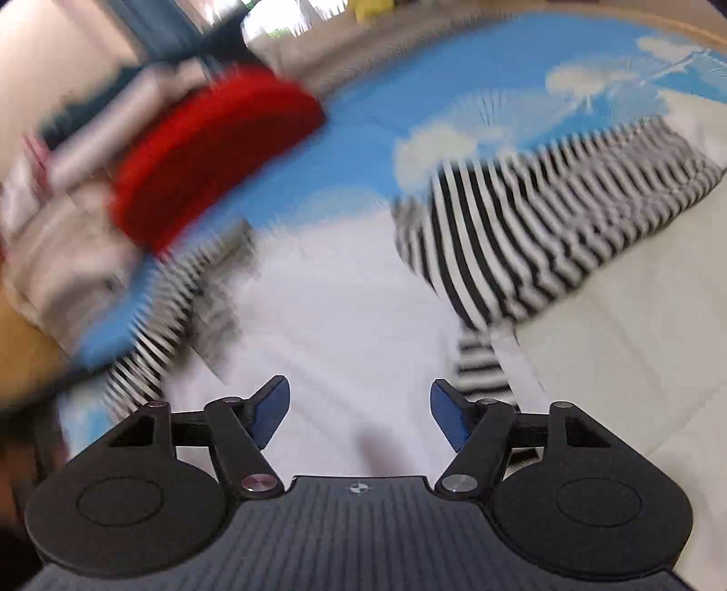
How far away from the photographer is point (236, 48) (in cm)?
69.2

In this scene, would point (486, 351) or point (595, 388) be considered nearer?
point (595, 388)

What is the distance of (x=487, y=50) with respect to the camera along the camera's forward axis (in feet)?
1.964

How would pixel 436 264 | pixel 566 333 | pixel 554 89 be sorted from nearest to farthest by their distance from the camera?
pixel 566 333
pixel 436 264
pixel 554 89

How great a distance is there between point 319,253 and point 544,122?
0.342m

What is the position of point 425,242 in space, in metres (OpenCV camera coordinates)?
(0.063, -0.062, 0.323)

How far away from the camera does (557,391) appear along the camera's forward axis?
0.622 ft

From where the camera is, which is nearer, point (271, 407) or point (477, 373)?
point (271, 407)

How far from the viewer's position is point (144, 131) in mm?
668

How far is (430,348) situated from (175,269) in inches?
16.30

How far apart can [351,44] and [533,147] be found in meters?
1.007

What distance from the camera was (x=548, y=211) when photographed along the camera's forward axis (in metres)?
0.275

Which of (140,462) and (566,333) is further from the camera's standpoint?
(566,333)

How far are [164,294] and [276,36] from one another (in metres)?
1.086

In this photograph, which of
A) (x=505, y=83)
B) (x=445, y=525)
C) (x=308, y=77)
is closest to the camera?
(x=445, y=525)

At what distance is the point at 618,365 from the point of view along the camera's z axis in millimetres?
175

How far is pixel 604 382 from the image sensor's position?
175 millimetres

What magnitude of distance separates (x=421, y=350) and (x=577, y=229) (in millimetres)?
176

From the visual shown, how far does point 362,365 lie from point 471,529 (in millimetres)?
219

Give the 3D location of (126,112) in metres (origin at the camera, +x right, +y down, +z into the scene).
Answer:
(-0.607, -0.501, 0.613)

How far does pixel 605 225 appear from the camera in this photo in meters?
0.234

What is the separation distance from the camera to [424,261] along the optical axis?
0.309 m

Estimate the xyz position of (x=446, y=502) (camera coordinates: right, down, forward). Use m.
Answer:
(0.015, 0.034, 0.051)
